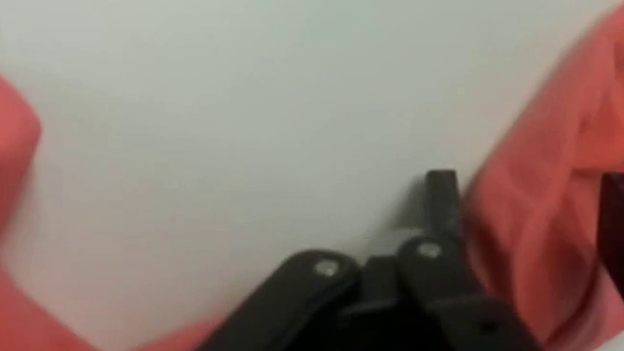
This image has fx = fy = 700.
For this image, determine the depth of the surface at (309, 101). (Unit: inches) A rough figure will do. 6in
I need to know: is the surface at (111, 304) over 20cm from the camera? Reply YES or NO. NO
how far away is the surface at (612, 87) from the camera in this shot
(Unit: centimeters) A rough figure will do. 18cm
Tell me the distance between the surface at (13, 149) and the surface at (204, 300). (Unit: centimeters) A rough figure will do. 5cm
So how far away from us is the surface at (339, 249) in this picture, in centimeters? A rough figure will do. 17cm
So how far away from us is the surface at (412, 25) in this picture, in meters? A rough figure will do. 0.16m
